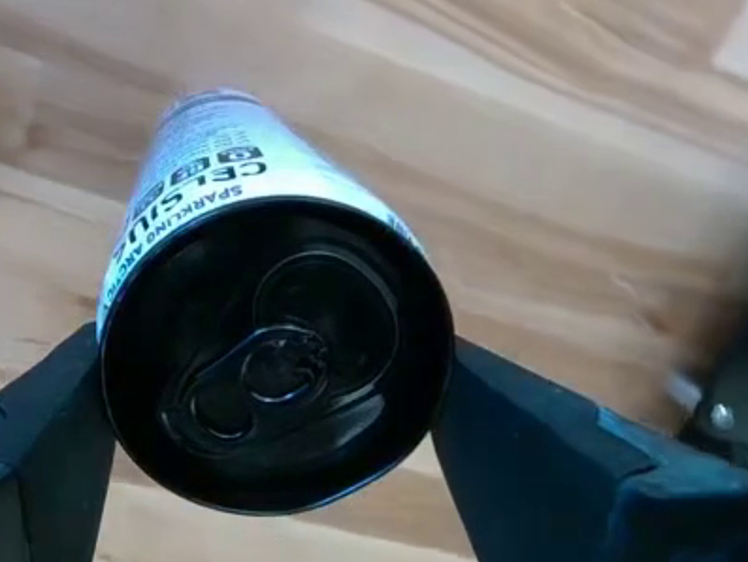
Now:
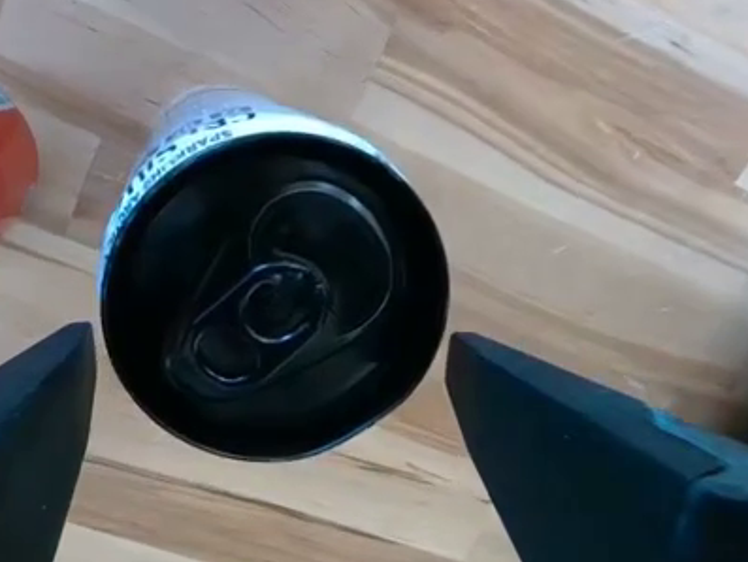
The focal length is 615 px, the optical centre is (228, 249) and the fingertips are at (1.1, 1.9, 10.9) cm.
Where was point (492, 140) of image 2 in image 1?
[450, 32]
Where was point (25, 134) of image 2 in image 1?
out of view
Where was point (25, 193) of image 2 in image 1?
out of view
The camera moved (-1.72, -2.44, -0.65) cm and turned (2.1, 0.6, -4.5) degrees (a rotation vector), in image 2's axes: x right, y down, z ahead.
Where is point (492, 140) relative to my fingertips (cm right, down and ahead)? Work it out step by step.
Same point in image 1: (450, 32)
Lens distortion: small
Corrected for the turn = (450, 32) rotated by (-2.1, -0.6, 4.5) degrees = (455, 75)
Shift in y = 75 - 140 = -65 px
Pixels from centre = 75 - 249 = -174 px
Depth = (focal length * move down - pixels from centre * move ahead) / shift = (615 * (-2.44) - (-174) * (-0.65)) / (-65) = (-1500.6 - 113.1) / (-65) = -1613.7 / (-65) = 24.8 cm
Right of the camera = (x - centre x) * depth / focal length = (492 - 228) * 24.8 / 615 = 10.6 cm
Down from the camera = (y - centre y) * depth / focal length = (140 - 249) * 24.8 / 615 = -4.4 cm
Offset = (right, down, depth) - fingertips = (10.6, -4.4, 24.8) - (1.1, 1.9, 10.9) = (9.5, -6.3, 13.9) cm
Between the fingers? no
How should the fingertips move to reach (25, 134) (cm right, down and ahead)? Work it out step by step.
Same point in image 1: out of view, so can't triangulate
Depth ≈ 22.3 cm
Right of the camera = (x - centre x) * depth / focal length = (25 - 228) * 22.3 / 615 = -7.4 cm
Down from the camera = (y - centre y) * depth / focal length = (134 - 249) * 22.3 / 615 = -4.2 cm
Offset = (right, down, depth) - fingertips = (-7.4, -4.2, 22.3) - (1.1, 1.9, 10.9) = (-8.5, -6.1, 11.4) cm
Between the fingers? no
